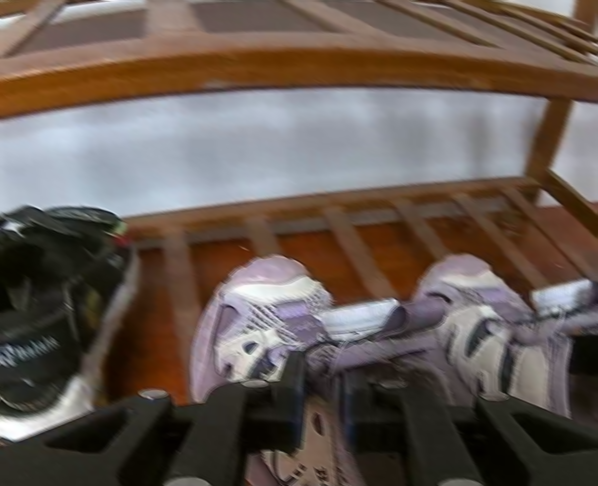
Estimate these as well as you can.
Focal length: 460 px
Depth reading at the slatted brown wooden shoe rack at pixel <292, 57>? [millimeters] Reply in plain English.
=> About 116 millimetres from the camera.
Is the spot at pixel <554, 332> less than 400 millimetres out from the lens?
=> Yes
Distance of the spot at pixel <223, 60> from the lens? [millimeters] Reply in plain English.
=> 110 millimetres from the camera.
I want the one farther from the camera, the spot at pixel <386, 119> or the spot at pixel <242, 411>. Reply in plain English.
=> That would be the spot at pixel <386, 119>.
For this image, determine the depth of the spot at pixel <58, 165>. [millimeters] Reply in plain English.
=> Its depth is about 350 millimetres.
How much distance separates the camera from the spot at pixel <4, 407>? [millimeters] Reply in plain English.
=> Roughly 206 millimetres.
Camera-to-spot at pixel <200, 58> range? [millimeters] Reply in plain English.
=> 108 millimetres or so.
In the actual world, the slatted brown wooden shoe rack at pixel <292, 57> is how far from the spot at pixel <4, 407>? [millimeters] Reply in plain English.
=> They're about 230 millimetres apart.
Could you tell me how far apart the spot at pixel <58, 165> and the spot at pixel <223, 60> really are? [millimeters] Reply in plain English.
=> Looks like 302 millimetres.
